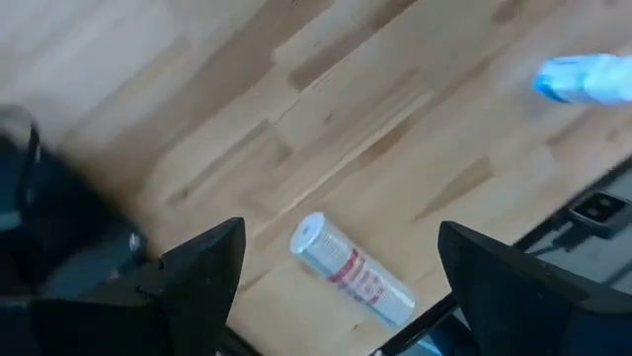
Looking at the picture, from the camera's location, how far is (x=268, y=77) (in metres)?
0.299

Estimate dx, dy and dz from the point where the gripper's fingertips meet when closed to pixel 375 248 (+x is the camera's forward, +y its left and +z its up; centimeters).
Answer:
(26.6, -5.7, -6.1)

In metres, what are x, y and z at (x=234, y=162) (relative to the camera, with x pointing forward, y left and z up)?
(0.315, 0.082, 0.018)

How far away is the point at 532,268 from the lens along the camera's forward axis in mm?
71

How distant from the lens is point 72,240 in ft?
0.855

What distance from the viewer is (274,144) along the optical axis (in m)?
0.317

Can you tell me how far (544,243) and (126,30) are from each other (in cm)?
50.9

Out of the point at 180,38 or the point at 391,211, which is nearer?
the point at 180,38

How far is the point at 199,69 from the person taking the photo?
11.23 inches

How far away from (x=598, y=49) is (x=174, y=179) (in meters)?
0.481

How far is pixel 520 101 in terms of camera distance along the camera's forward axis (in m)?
0.357

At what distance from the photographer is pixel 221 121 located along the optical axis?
0.302 meters

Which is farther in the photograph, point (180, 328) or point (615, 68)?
point (615, 68)

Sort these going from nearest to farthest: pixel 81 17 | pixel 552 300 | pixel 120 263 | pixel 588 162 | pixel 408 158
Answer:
1. pixel 552 300
2. pixel 81 17
3. pixel 120 263
4. pixel 408 158
5. pixel 588 162

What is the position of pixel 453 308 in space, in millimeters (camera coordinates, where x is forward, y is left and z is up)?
(419, -179, -167)

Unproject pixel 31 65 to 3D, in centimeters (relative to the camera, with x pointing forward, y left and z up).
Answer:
(26.0, 23.6, 9.4)

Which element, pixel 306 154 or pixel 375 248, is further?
pixel 375 248

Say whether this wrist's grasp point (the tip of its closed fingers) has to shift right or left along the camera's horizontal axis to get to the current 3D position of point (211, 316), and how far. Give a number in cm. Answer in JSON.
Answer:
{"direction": "left", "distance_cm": 3.8}

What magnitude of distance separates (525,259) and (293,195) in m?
0.271

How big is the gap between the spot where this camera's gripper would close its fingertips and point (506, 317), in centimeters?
5.0

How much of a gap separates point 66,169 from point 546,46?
49.1cm

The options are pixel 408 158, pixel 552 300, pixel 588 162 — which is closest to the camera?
pixel 552 300

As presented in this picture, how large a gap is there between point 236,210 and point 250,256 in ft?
0.184

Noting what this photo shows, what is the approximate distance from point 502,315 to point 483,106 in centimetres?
32.5

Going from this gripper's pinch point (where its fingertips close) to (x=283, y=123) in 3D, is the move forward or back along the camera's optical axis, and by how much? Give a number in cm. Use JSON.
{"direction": "forward", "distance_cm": 20.4}

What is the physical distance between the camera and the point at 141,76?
27.8 centimetres

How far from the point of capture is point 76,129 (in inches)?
11.00
